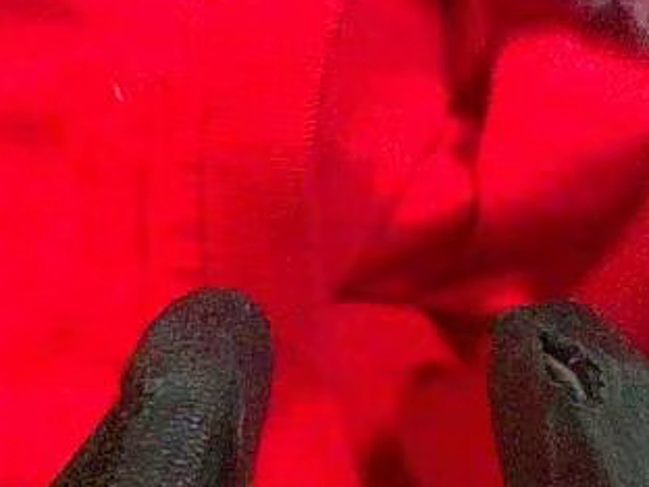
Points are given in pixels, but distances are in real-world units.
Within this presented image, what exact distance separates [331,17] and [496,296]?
54 mm

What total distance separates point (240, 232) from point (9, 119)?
4.5 centimetres

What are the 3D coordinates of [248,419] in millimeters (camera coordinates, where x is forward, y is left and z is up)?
(76, 7, -16)

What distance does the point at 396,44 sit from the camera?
14.4 cm

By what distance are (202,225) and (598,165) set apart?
0.06 metres

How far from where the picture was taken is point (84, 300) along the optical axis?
119 millimetres

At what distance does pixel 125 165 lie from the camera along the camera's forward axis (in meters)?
0.13

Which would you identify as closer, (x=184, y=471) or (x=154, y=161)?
(x=184, y=471)

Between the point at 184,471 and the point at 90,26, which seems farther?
the point at 90,26

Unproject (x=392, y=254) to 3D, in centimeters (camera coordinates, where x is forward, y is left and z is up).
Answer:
(13.6, -1.1, -0.2)

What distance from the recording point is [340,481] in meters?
0.11

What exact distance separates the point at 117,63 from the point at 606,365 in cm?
9.2

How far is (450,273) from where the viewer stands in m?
0.14

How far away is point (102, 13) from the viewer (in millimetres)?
139

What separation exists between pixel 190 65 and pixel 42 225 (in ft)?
0.11

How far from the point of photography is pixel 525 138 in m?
0.14

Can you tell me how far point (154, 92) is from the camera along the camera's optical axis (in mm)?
131

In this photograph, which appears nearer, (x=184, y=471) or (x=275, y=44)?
(x=184, y=471)

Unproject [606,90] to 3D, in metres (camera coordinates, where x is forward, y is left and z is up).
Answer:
(0.134, -0.044, 0.024)

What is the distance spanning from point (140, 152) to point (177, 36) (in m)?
0.02

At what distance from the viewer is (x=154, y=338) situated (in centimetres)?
8.0
